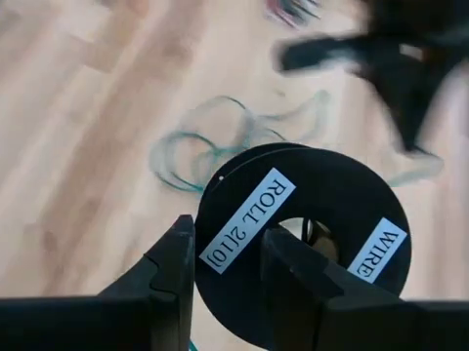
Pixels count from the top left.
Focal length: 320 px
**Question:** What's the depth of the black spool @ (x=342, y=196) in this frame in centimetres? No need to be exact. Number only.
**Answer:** 10

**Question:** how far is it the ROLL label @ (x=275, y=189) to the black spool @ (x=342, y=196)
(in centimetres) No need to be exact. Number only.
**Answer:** 2

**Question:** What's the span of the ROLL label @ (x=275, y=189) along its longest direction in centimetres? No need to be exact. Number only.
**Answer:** 4

